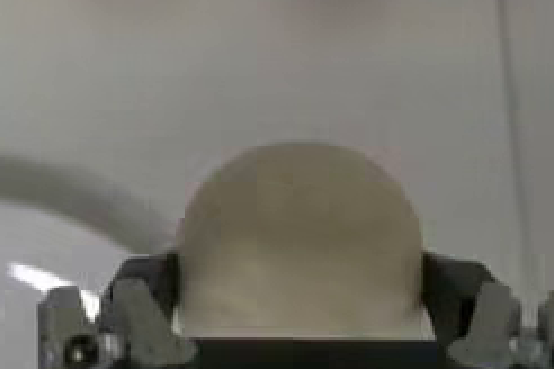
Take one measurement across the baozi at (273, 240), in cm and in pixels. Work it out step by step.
Actual span ≈ 7.5 cm
Edges: (176, 240), (422, 240)
Span in the image = 422 − 176 = 246 px
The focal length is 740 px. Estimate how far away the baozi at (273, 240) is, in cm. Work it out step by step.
Depth = focal length × actual span / span in the image = 740 × 7.5 / 246 = 22.6 cm
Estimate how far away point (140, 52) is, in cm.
45.0
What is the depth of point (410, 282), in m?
0.217
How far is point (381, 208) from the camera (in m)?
0.223
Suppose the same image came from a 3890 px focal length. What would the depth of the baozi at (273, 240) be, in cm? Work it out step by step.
Depth = focal length × actual span / span in the image = 3890 × 7.5 / 246 = 118.6 cm
